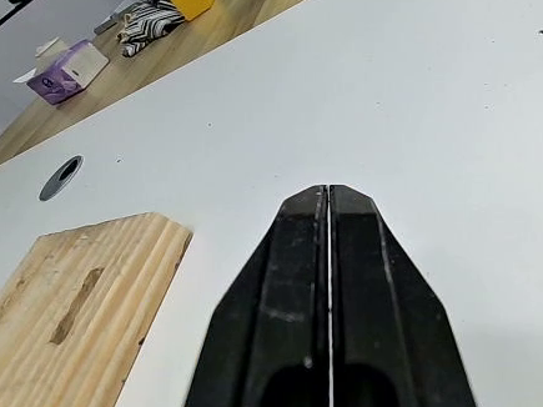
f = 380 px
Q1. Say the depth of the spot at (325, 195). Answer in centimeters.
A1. Measured from the camera, the spot at (325, 195) is 9.1 centimeters away.

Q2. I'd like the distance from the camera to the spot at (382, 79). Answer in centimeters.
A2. In this image, the depth of the spot at (382, 79) is roughly 22.1 centimeters.

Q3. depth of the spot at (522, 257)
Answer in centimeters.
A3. The distance from the camera to the spot at (522, 257) is 11.7 centimeters.

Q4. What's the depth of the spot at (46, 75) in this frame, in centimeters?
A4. The camera is separated from the spot at (46, 75) by 81.8 centimeters.

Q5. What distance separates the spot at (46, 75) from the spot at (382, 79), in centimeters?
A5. The distance separating the spot at (46, 75) and the spot at (382, 79) is roughly 80.9 centimeters.

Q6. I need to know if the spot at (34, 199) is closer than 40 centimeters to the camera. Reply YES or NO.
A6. NO

